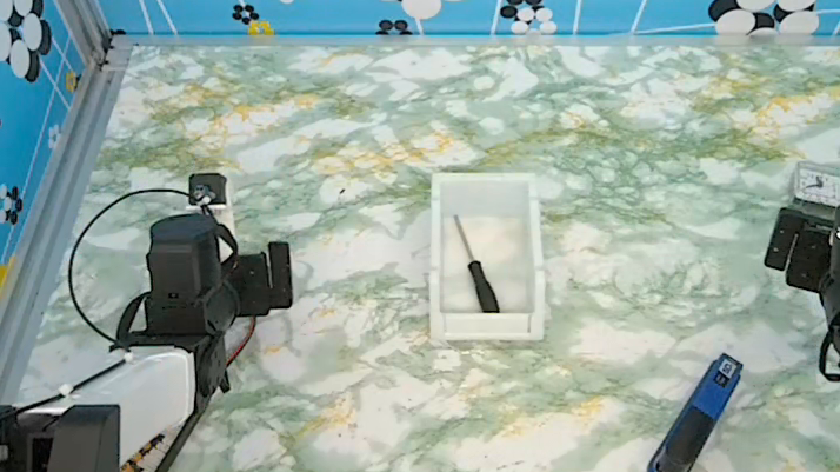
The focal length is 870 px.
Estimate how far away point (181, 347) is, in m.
0.67
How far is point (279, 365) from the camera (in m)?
0.93
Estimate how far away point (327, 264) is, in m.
1.00
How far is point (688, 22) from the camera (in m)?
1.26
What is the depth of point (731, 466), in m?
0.86
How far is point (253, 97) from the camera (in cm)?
116.4
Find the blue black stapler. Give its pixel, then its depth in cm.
(670, 463), 81.7 cm
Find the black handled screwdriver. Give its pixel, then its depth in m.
(488, 298), 0.961 m
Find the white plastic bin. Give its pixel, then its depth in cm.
(499, 213), 106.3 cm
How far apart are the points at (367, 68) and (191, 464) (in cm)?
55.0
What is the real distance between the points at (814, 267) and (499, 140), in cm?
42.7
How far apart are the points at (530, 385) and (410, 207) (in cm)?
25.9
